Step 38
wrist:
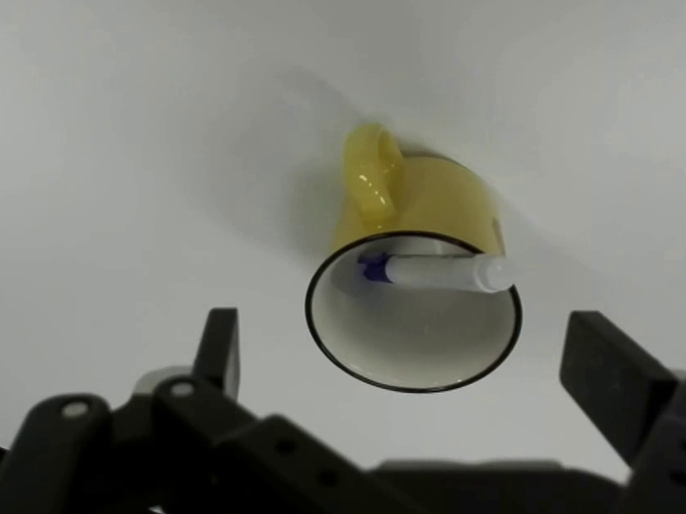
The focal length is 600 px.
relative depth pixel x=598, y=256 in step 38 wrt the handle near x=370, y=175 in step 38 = 84 millimeters
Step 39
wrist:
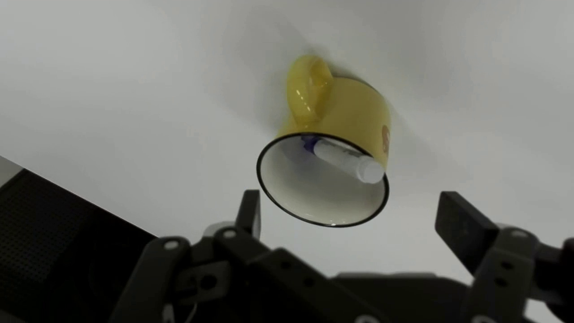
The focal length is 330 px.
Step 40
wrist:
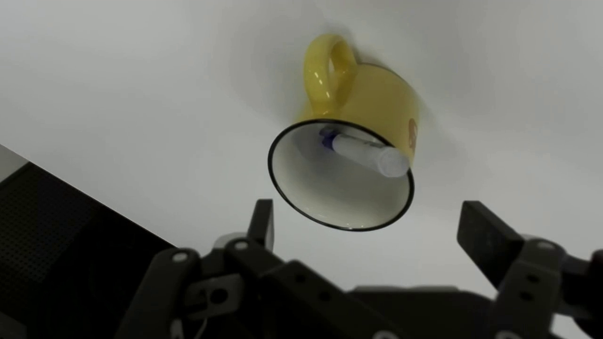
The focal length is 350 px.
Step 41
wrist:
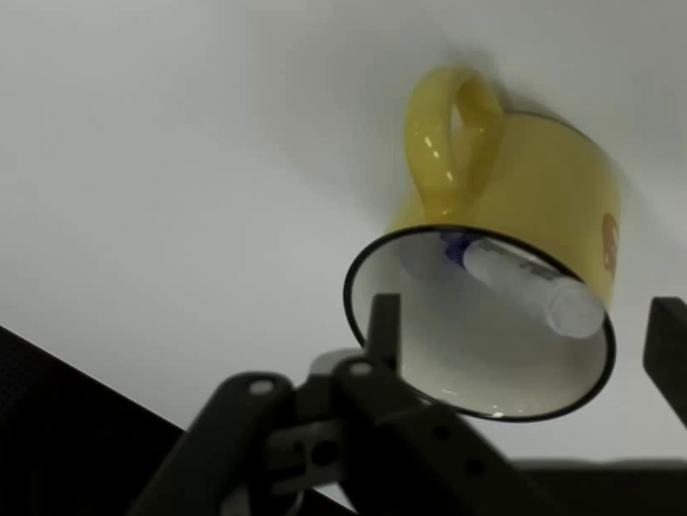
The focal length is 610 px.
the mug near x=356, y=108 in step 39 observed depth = 233 millimeters
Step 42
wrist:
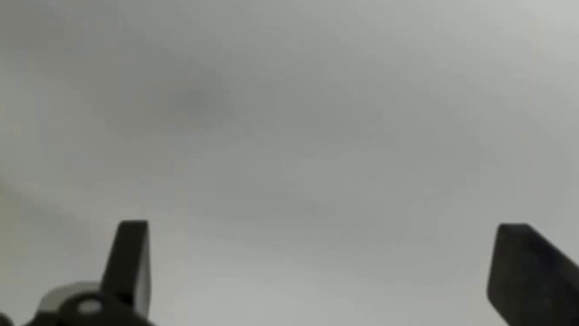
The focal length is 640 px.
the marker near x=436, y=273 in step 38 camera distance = 266 millimeters
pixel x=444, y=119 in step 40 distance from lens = 263 millimeters
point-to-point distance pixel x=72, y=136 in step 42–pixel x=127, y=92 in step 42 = 29 millimeters
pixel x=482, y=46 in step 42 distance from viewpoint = 297 millimeters
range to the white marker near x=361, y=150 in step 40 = 206 millimeters
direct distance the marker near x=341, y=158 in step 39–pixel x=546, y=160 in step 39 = 180 millimeters
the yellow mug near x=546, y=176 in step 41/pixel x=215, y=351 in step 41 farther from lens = Pixel x=215, y=351 in step 41
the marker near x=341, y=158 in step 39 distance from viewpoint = 216 millimeters
